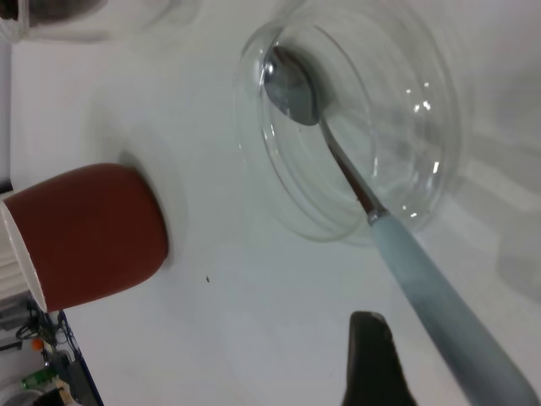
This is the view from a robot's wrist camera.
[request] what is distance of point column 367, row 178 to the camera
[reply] about 7.4 inches
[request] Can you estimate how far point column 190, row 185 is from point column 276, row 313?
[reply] about 3.7 inches
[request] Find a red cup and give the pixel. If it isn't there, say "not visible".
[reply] column 89, row 232
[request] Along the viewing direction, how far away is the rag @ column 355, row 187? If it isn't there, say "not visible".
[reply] not visible
